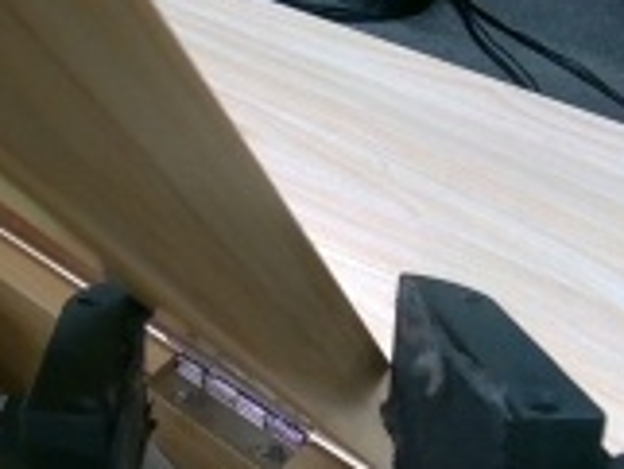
**Question:** how far past the surface at x=253, y=432 is the surface at x=226, y=5, depth-wise
(Unit: cm)
**Answer:** approximately 31.2 cm

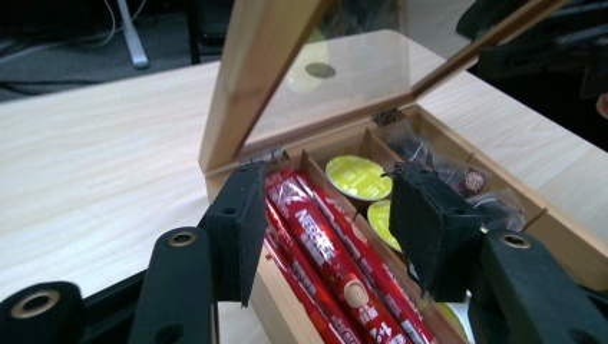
**Question:** how far past the surface at x=582, y=244 is the surface at x=105, y=192, depth-wise
(Unit: cm)
**Answer:** approximately 6.9 cm

